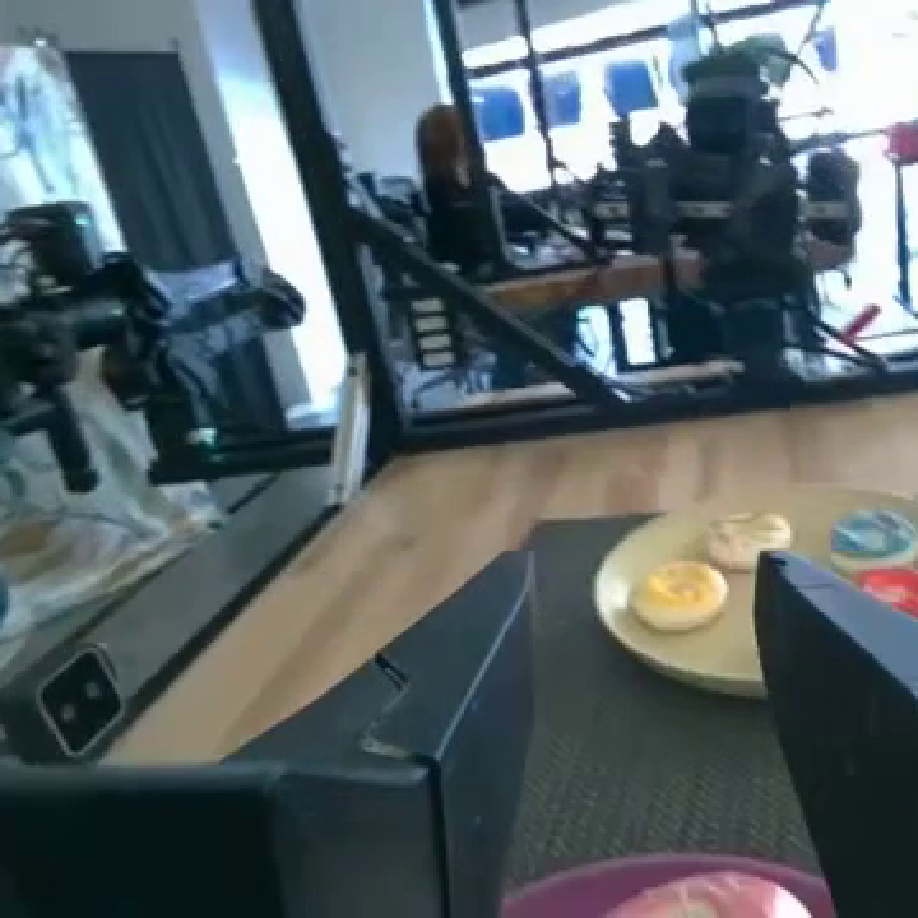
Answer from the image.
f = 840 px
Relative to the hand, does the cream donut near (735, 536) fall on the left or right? Right
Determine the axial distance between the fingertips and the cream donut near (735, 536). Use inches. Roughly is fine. Roughly 14 inches
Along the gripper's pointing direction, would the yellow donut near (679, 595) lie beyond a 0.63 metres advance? No
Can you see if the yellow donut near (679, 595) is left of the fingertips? No
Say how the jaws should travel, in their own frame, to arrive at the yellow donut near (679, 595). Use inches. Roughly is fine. 2 inches right / 7 inches down / 11 inches forward
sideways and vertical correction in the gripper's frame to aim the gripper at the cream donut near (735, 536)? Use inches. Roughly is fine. 3 inches right / 6 inches down
